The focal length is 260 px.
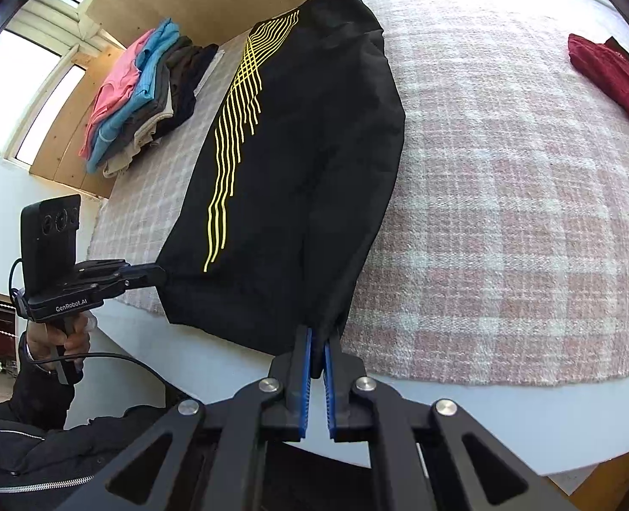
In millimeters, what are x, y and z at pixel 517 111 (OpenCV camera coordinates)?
(152, -111, 131)

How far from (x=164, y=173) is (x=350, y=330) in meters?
0.336

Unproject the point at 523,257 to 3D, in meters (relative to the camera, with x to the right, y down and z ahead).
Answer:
(0.121, 0.000, 0.117)

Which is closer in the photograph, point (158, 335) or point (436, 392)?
point (436, 392)

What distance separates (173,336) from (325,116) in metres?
0.245

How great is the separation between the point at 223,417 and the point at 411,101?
23.0 centimetres

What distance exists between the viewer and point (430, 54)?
0.582 feet

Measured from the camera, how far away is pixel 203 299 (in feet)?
0.664

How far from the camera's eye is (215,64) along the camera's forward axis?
37.4cm

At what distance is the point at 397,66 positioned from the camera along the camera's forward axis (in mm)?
190

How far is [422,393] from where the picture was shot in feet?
0.410

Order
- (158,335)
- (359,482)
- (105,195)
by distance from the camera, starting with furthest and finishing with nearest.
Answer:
(105,195)
(158,335)
(359,482)

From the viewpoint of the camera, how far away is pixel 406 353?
0.137 metres

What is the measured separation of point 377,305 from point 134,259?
335 millimetres

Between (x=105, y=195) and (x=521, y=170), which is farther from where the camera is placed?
(x=105, y=195)

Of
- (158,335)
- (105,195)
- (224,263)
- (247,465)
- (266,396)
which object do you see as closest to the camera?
(247,465)

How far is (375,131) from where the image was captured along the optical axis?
0.141 meters

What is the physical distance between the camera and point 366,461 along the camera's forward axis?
12.1 centimetres

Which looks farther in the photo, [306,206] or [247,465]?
[306,206]

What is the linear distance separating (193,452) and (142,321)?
28.6 cm

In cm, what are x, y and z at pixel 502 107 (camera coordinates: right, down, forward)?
(14.2, -11.5, 13.8)

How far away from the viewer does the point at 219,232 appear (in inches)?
8.14

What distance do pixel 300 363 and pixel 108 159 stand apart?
0.532 m
